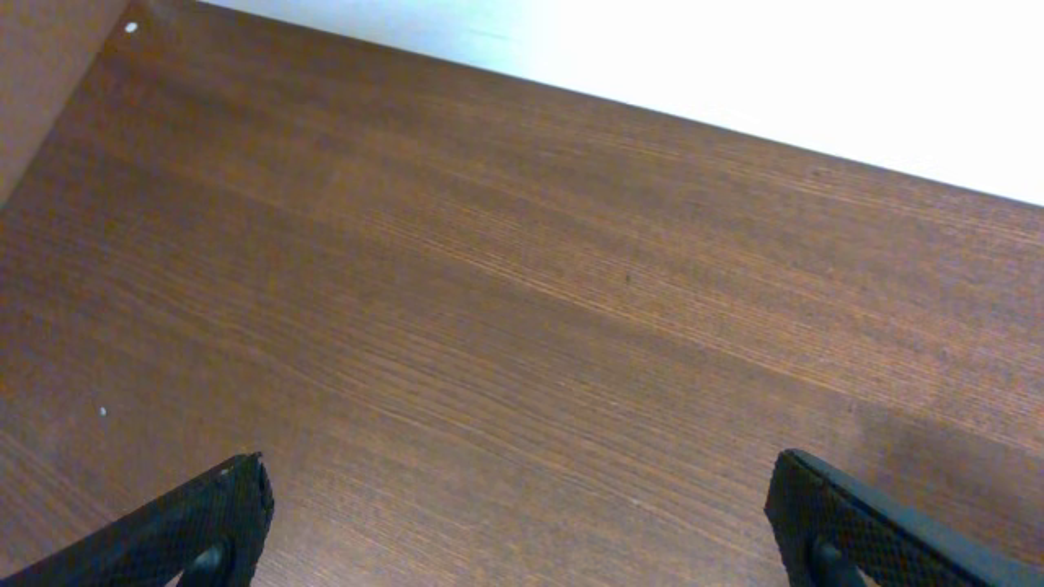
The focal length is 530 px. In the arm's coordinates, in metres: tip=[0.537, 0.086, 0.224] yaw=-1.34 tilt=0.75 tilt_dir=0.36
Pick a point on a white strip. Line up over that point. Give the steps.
White strip: at (736, 66)
Where the gripper would land: (568, 461)
Gap right in the picture ~ 0.103 m
Gap up in the picture ~ 0.223 m
Picture right, in the arm's axes = (cos(yaw), sin(yaw)) = (cos(-1.34), sin(-1.34)) = (0.229, -0.973)
Picture up, in the arm's axes = (-sin(yaw), cos(yaw)) = (0.973, 0.229)
Move = gap right * picture right + gap up * picture up = 0.103 * (0.229, -0.973) + 0.223 * (0.973, 0.229) = (0.241, -0.049) m
New position = tip + move = (0.537, 0.086) + (0.241, -0.049) = (0.778, 0.037) m
Distance to move = sqrt(0.241**2 + (-0.049)**2) = 0.246 m
Lined up before moving (within 0.02 m)? 0.246 >= 0.02, so no
